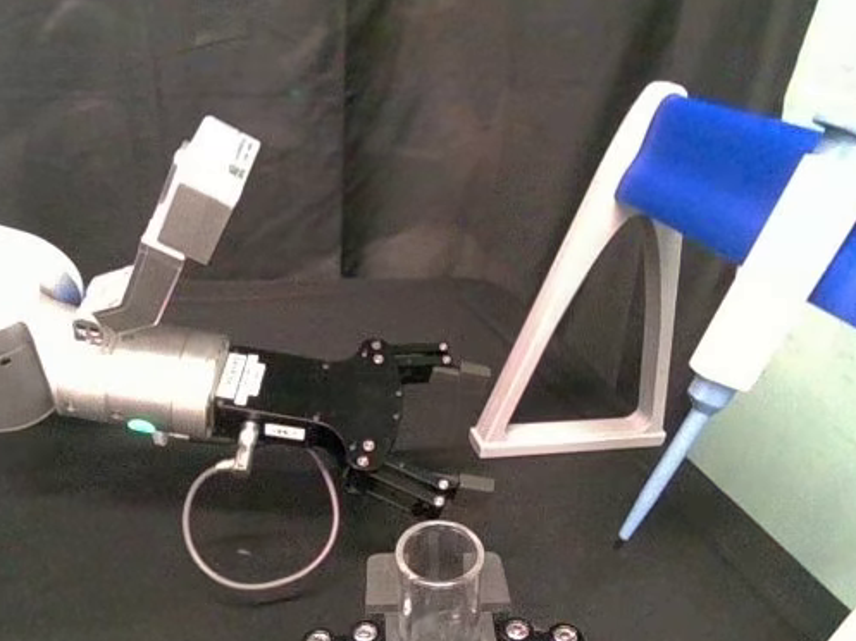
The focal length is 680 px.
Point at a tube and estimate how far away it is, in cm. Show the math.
Location: (440, 553)
Opposite edges: (401, 617), (478, 616)
Apparent span = sqrt((478 - 401)**2 + (617 - 616)**2) = 77 px
Actual span ~ 1.6 cm
Depth = focal length * actual span / apparent span = 680 * 1.6 / 77 = 14.1 cm
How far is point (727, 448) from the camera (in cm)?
88.9
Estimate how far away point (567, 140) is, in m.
0.775
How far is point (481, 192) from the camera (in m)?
0.799
